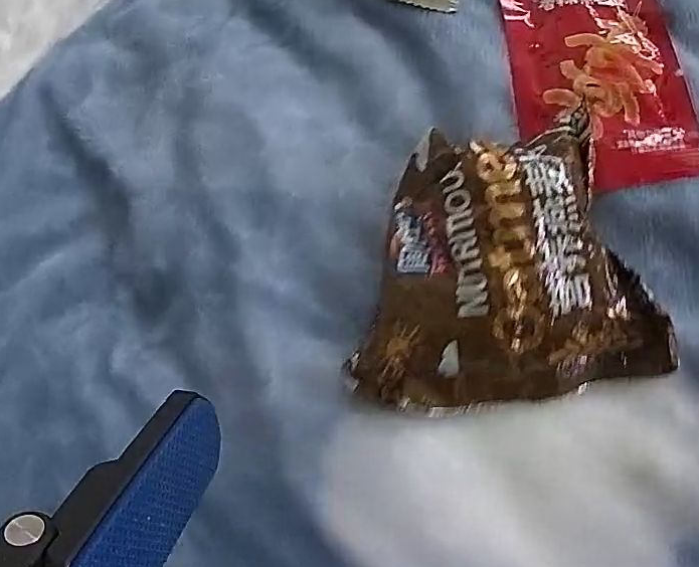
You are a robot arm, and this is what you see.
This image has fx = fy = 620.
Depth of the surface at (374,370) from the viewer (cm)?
16.9

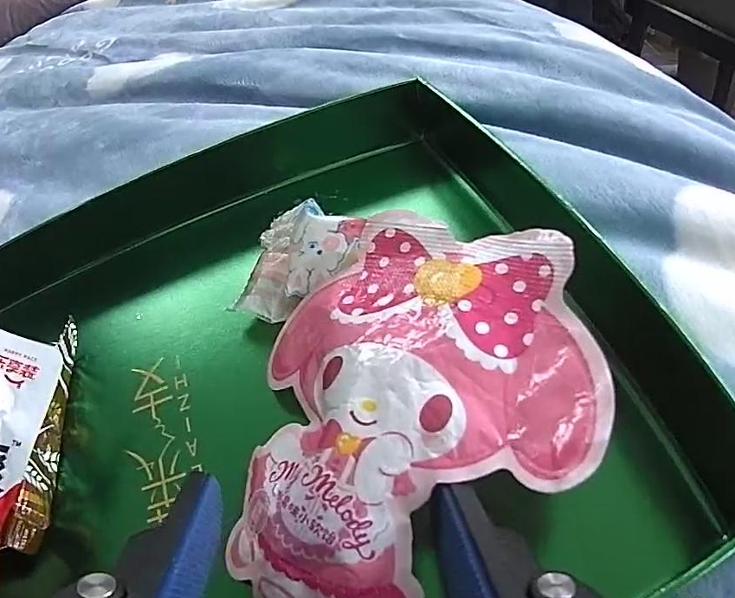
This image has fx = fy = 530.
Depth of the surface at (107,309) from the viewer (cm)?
20.5

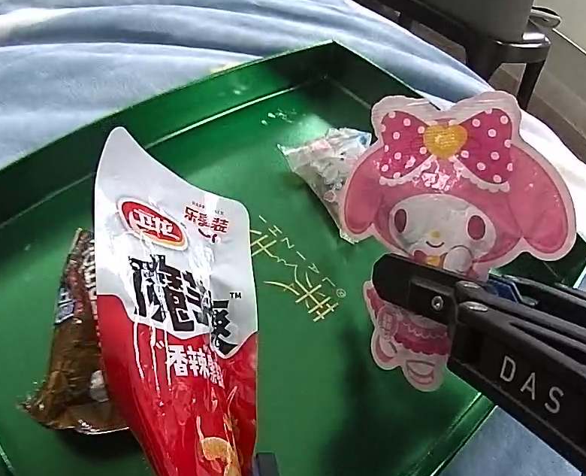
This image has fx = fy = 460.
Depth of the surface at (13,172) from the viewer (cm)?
19.2

